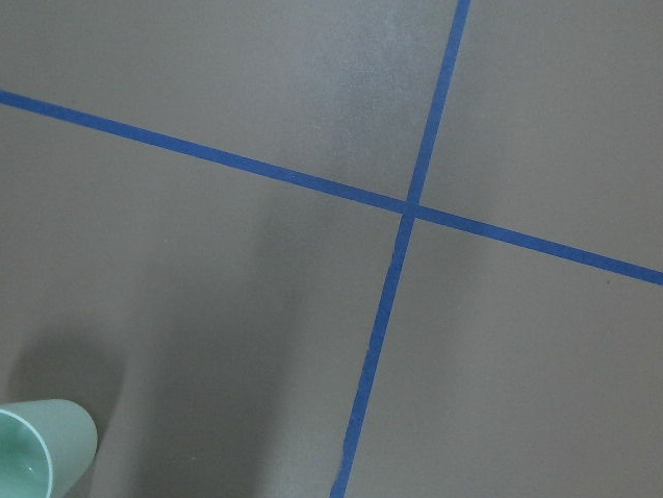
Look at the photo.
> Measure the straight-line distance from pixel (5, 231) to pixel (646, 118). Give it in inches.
About 19.8 in
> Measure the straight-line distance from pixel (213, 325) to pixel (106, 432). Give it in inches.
About 4.1 in
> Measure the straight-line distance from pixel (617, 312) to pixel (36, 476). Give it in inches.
About 17.0 in
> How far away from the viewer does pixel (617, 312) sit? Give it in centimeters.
About 36.4 cm
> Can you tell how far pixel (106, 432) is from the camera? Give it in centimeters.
About 33.5 cm
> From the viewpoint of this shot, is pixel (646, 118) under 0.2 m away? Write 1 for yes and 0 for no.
0
